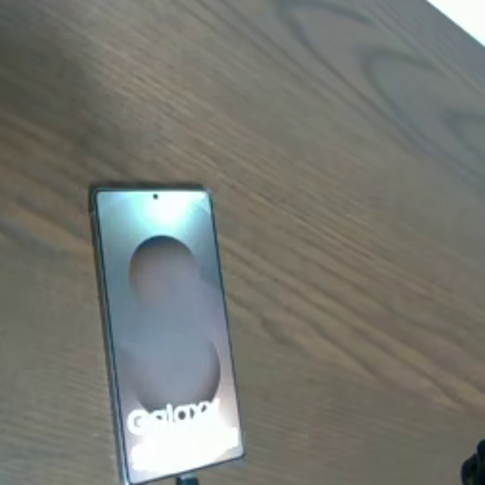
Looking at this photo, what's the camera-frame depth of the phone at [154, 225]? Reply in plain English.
From the lens, the phone at [154, 225] is about 36.0 cm away.
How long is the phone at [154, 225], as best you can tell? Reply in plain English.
From one end to the other, the phone at [154, 225] is roughly 16.3 cm.
